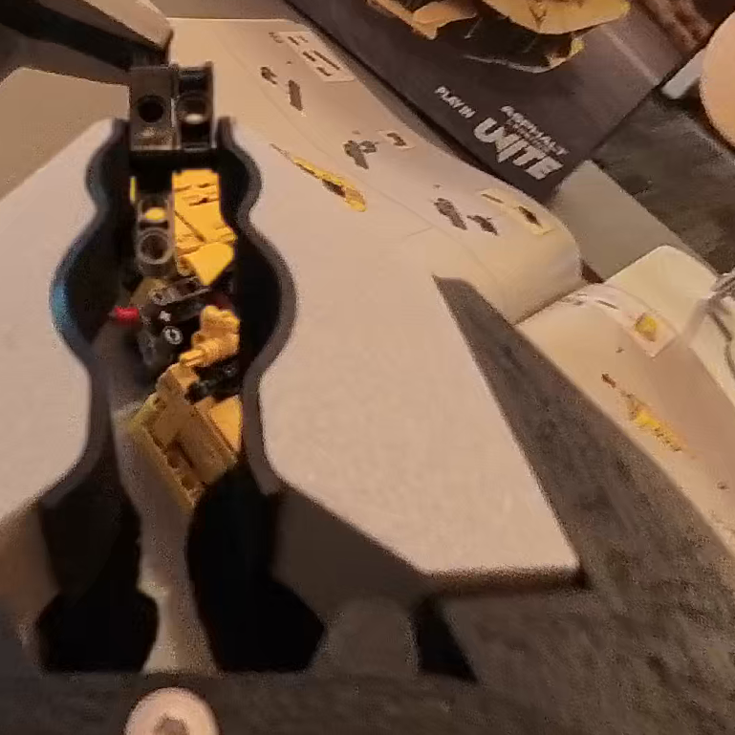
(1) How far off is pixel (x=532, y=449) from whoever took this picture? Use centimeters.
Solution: Approximately 8.2 cm.
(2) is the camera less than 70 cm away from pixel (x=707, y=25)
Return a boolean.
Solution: True
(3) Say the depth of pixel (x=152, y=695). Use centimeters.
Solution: Approximately 5.6 cm.
